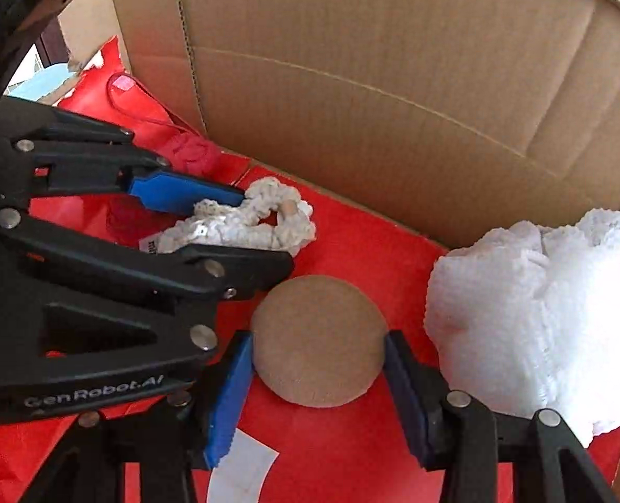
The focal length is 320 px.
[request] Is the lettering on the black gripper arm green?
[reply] No, the lettering on the arm is white or light grey.
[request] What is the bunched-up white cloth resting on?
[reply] The red surface in the box
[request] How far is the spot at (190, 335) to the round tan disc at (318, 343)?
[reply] 2.2 inches
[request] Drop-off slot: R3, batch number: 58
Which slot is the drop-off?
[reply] R3
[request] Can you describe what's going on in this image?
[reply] Two black grippers with blue pads work inside a cardboard box lined in red, one holding a flat round piece and the other by a white knitted item, with a bundle of white fabric to the right.
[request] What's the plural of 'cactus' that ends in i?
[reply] Cacti
